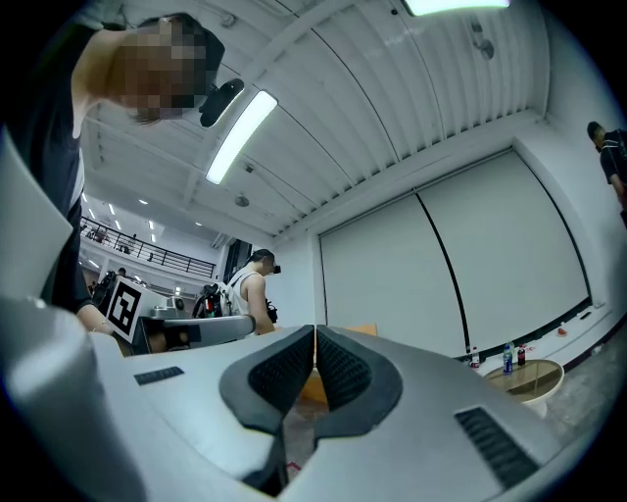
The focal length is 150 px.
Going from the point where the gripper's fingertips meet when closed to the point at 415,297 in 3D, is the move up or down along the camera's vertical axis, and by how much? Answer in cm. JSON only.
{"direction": "down", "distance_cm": 44.9}

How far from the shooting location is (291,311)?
7.732 ft

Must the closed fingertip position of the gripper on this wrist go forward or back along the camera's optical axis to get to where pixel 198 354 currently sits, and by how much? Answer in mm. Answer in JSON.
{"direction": "back", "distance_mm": 56}

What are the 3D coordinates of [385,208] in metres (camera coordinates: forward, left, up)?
(2.006, -1.025, 0.650)

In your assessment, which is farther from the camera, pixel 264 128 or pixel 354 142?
pixel 354 142

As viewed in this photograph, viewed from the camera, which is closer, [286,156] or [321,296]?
[286,156]

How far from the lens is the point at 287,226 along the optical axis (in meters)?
3.00

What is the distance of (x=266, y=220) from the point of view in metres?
2.76

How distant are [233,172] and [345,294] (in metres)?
2.34

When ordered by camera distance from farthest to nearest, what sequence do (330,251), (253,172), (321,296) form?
1. (330,251)
2. (321,296)
3. (253,172)

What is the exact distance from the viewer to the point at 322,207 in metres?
2.47

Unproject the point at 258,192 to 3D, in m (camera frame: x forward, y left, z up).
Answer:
(2.135, 0.901, 0.939)

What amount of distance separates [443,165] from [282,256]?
307.9cm

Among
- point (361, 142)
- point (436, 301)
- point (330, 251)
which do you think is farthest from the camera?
point (330, 251)

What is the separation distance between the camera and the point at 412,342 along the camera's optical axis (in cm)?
128.6

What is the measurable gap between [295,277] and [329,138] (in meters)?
2.13

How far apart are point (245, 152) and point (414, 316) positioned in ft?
9.05

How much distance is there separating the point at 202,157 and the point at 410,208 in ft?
9.10

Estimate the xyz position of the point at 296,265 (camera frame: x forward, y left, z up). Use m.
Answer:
(2.629, 0.348, -0.227)

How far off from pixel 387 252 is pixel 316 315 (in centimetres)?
131.0

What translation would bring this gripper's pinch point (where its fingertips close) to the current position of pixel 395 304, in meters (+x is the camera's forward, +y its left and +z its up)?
(1.453, -0.939, -0.554)

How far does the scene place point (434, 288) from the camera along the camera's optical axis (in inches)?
52.03

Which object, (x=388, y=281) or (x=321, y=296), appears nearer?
(x=388, y=281)

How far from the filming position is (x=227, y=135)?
1032 millimetres

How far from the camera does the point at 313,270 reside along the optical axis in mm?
2320

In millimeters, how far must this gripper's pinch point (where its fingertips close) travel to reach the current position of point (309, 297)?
2181

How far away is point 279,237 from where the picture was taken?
124.76 inches
